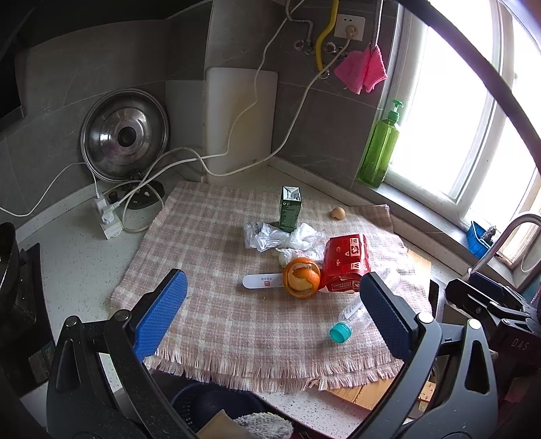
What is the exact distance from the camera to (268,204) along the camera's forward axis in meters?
0.578

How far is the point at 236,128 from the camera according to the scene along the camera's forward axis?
22.38 inches

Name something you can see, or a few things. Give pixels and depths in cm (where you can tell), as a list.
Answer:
- pot lid (124, 135): 47.1 cm
- white strip (262, 281): 36.8 cm
- green carton (290, 209): 43.1 cm
- teal cap (340, 332): 26.4 cm
- dark bin (216, 405)
- pink checked cloth (210, 257): 41.0 cm

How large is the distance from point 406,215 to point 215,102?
633 millimetres

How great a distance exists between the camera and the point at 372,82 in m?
0.377

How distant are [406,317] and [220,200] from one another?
0.539m

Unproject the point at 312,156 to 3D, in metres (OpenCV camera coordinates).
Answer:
(0.140, -0.190, 0.672)

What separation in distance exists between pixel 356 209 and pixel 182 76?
2.185 feet

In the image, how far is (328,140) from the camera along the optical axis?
0.611 meters

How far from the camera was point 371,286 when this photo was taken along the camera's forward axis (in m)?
0.093

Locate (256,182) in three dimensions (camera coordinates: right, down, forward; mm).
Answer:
(-48, -103, 677)

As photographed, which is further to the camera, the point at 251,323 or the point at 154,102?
the point at 154,102

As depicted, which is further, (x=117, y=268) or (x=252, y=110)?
(x=252, y=110)

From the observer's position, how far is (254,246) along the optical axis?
40.4 centimetres

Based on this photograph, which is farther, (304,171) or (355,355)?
(304,171)

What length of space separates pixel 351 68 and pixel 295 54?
8.86 inches

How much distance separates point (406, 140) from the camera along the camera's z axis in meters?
0.568

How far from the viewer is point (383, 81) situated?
41.4 cm
